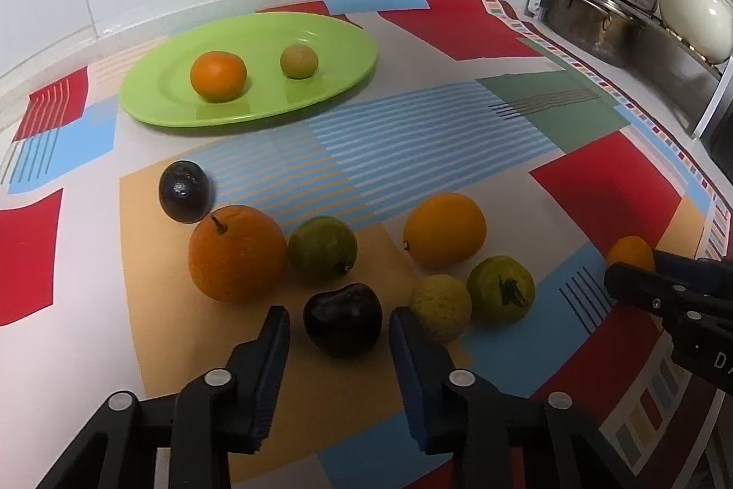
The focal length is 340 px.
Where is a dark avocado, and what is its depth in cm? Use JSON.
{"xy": [344, 321], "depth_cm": 10.9}
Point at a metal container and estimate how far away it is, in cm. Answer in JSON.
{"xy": [587, 18], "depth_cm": 36.1}
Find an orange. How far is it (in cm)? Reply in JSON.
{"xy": [217, 75], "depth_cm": 19.6}
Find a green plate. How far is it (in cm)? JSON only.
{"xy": [156, 92], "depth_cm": 21.7}
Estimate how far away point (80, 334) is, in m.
0.12
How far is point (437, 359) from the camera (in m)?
0.09
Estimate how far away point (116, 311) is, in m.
0.13
